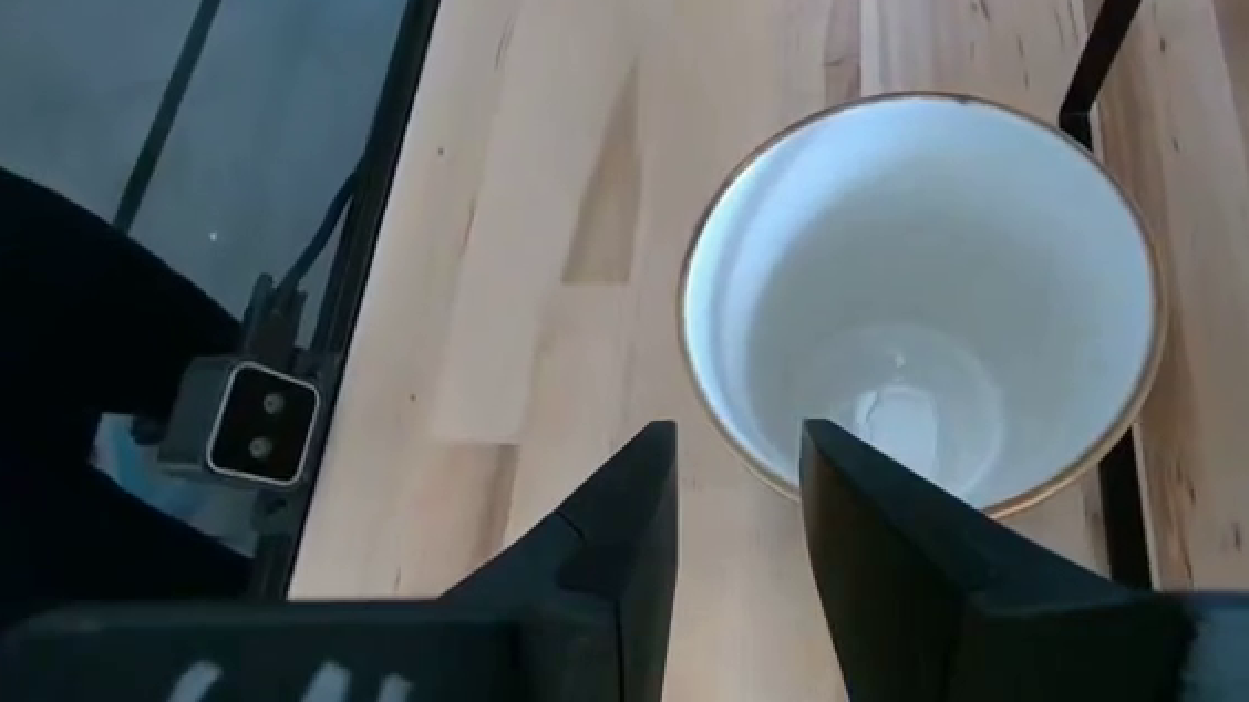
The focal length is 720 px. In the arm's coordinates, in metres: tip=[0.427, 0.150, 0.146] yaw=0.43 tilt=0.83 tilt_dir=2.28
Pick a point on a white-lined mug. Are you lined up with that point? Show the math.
White-lined mug: pixel (960, 379)
Going straight down, the gripper lands at: (784, 492)
Error right in the image ≈ 0.046 m
Error up in the image ≈ 0.059 m
Image right, in the arm's axes = (cos(yaw), sin(yaw)) = (cos(0.43), sin(0.43)) = (0.909, 0.417)
Image up, in the arm's axes = (-sin(yaw), cos(yaw)) = (-0.417, 0.909)
Move = error right * image right + error up * image up = 0.046 * (0.909, 0.417) + 0.059 * (-0.417, 0.909) = (0.017, 0.073) m
New position = tip + move = (0.427, 0.150) + (0.017, 0.073) = (0.444, 0.223) m
Distance to move = sqrt(0.017^2 + 0.073^2) = 0.075 m
Lined up (within 0.02 m)? 0.075 >= 0.02, so no
